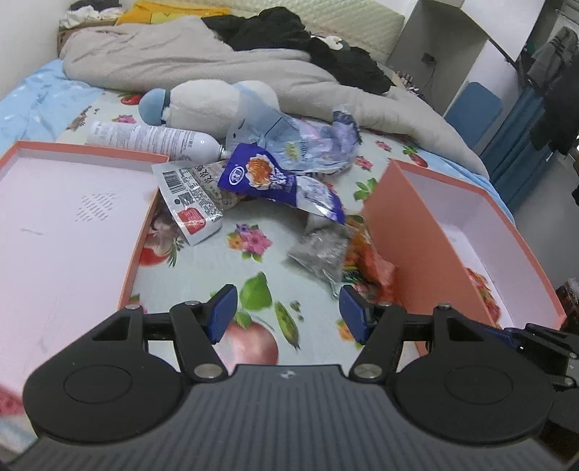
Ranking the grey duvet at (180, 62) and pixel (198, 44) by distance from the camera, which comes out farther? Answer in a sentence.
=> Pixel (198, 44) is more distant.
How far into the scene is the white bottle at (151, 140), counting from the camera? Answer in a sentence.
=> The depth is 13.4 inches.
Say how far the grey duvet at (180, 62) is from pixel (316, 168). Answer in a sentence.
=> The distance is about 17.0 inches.
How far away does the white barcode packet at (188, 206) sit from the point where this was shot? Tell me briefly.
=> About 12.8 inches.
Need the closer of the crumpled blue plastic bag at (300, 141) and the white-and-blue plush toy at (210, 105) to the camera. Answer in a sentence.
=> The white-and-blue plush toy is closer to the camera.
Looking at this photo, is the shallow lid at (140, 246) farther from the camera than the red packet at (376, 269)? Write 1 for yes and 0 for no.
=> 0
